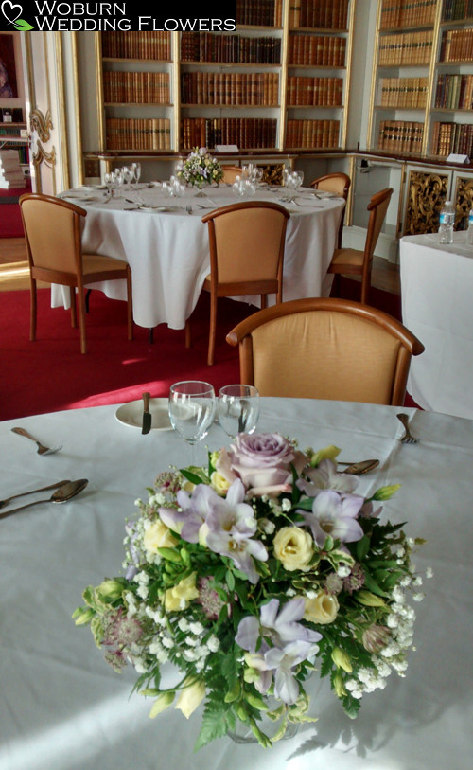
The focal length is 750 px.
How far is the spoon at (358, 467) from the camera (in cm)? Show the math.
Opposite edges: (338, 465), (380, 461)
Actual size parallel to the image plane: about 7.7 cm
Size in the image = sqrt((380 - 338)^2 + (465 - 461)^2) = 42 px
Depth = focal length * actual size / size in the image = 750 * 7.7 / 42 = 137.5 cm
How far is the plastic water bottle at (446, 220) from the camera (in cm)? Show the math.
Opposite edges: (448, 201), (445, 244)
Actual size parallel to the image plane: about 20.0 cm
Size in the image = sqrt((448 - 445)^2 + (244 - 201)^2) = 43 px
Depth = focal length * actual size / size in the image = 750 * 20.0 / 43 = 348.8 cm
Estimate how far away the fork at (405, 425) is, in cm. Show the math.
Opposite edges: (399, 413), (411, 444)
Actual size parallel to the image plane: about 6.8 cm
Size in the image = sqrt((411 - 399)^2 + (444 - 413)^2) = 33 px
Depth = focal length * actual size / size in the image = 750 * 6.8 / 33 = 154.5 cm
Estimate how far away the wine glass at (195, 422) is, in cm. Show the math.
Opposite edges: (192, 380), (192, 464)
Actual size parallel to the image plane: about 13.4 cm
Size in the image = 464 - 380 = 84 px
Depth = focal length * actual size / size in the image = 750 * 13.4 / 84 = 119.6 cm
